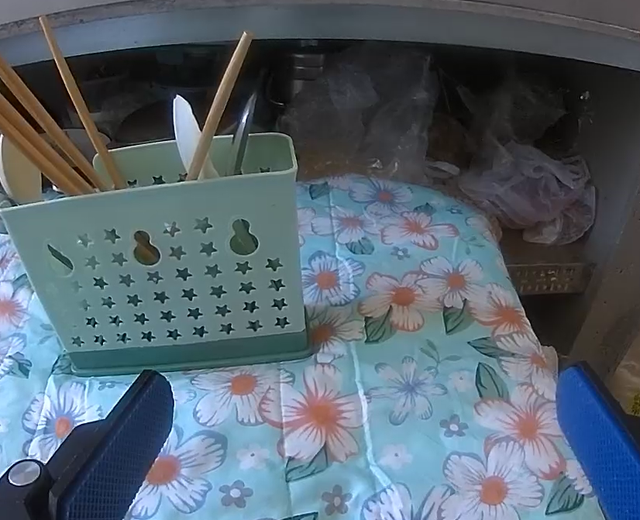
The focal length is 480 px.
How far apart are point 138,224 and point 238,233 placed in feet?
0.19

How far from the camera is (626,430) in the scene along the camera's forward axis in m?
0.07

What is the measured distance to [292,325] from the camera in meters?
0.32

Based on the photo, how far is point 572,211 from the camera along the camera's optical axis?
615 millimetres

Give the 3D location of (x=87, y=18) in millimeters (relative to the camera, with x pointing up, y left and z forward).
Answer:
(201, 203, 335)

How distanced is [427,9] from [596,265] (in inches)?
17.54

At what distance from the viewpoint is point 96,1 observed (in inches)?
12.78

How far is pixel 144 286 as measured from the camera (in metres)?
0.28

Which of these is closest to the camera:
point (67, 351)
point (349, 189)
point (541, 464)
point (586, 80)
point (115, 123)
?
point (541, 464)

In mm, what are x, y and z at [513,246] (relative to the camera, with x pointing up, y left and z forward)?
(18, -272, 635)

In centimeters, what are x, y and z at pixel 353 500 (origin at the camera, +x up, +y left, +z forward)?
(-13.4, -1.7, 24.3)

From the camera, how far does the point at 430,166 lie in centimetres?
68.4

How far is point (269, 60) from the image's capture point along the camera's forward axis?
835mm

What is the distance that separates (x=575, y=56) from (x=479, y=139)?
0.902 ft

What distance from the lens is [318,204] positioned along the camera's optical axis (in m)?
0.48

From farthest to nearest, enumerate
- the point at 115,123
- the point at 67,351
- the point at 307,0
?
the point at 115,123, the point at 307,0, the point at 67,351

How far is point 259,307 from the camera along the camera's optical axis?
30.2 cm

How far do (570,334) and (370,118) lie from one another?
1.480ft

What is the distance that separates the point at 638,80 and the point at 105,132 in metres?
0.83

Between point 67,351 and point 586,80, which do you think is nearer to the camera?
point 67,351

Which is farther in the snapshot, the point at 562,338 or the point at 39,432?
the point at 562,338

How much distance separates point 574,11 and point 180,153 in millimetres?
342

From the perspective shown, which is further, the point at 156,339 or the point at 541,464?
the point at 156,339
